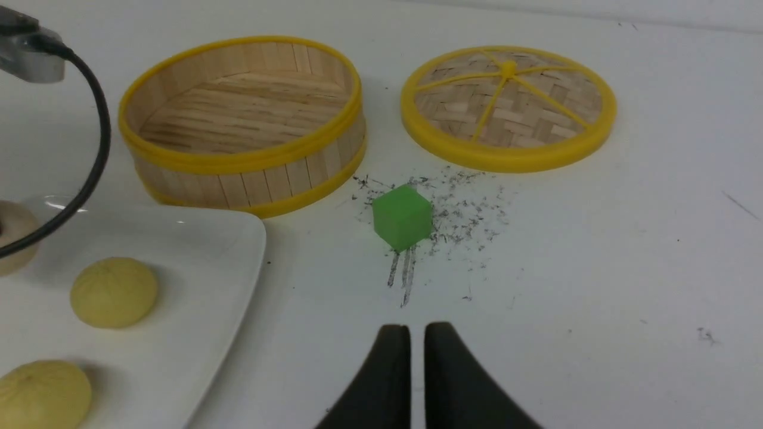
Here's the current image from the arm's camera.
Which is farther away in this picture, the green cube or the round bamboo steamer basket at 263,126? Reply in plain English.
I'd go with the round bamboo steamer basket.
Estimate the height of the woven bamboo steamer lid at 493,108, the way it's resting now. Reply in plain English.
Its top is 41 mm up.
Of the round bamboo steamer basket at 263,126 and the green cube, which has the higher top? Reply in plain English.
The round bamboo steamer basket is taller.
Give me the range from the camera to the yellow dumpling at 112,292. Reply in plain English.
It's roughly 366 mm from the lens.
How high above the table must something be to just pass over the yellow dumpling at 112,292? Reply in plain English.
It reaches 42 mm.
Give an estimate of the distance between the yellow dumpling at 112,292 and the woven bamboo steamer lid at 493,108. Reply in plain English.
Close to 368 mm.
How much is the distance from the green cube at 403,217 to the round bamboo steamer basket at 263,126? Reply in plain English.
That's roughly 197 mm.
